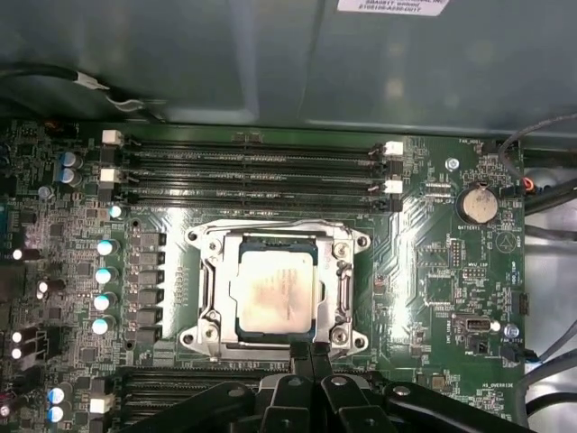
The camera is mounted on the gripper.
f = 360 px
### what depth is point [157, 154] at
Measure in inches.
7.8 inches

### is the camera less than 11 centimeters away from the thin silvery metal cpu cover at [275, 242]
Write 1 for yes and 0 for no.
0

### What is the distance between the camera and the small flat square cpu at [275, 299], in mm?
189 millimeters

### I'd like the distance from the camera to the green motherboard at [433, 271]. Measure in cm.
20.2 centimeters

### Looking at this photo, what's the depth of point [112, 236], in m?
0.196 meters

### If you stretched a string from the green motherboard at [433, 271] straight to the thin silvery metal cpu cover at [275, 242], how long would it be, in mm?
91 millimeters

